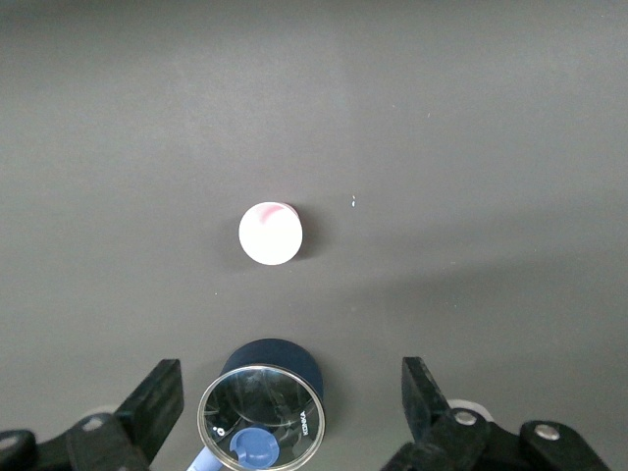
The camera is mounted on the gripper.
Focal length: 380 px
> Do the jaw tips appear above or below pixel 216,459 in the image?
above
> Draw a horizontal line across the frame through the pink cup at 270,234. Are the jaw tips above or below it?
below
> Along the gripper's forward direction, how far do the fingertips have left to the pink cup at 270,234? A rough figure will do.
~31 cm
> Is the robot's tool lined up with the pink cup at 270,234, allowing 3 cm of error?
no
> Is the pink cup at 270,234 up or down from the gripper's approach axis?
up
